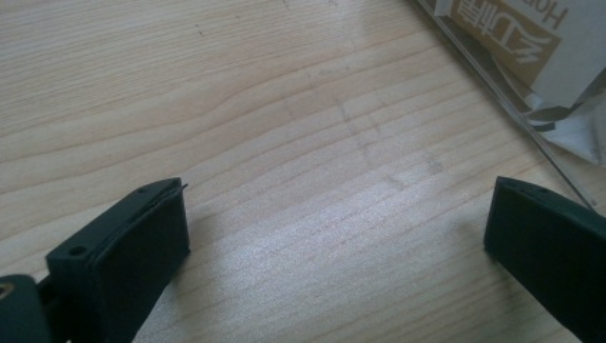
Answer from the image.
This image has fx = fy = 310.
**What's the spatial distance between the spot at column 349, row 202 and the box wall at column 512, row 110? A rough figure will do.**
Somewhere around 0.08 m.

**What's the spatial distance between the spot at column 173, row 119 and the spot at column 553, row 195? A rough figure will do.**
Somewhere around 0.13 m.

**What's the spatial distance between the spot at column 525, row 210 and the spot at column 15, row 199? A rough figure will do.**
Somewhere around 0.16 m.

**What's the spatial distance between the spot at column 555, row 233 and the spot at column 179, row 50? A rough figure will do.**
Somewhere around 0.15 m.

